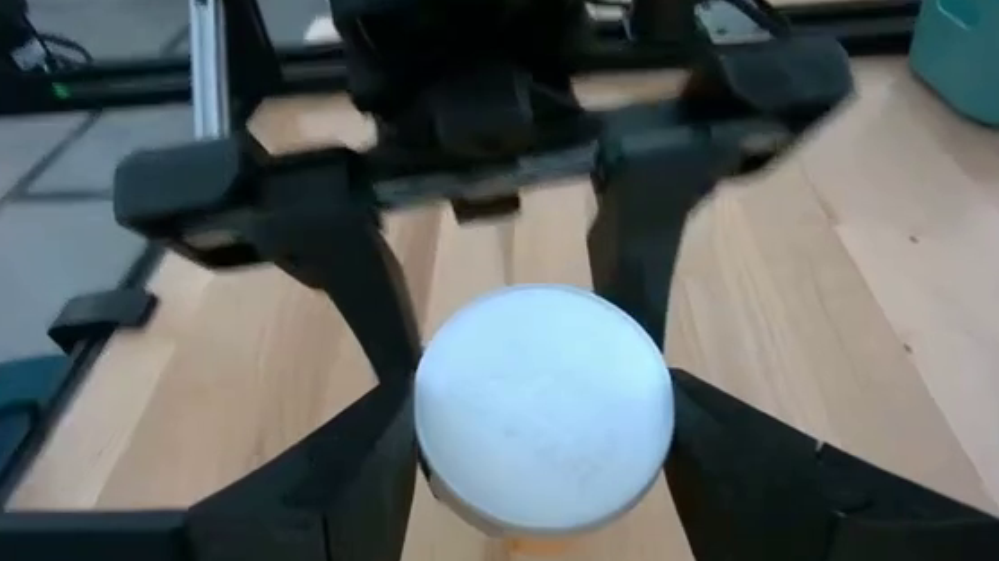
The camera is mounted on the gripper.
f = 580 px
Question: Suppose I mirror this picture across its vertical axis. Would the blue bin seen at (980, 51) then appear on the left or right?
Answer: left

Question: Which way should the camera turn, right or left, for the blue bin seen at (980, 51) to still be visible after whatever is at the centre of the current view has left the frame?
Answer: right

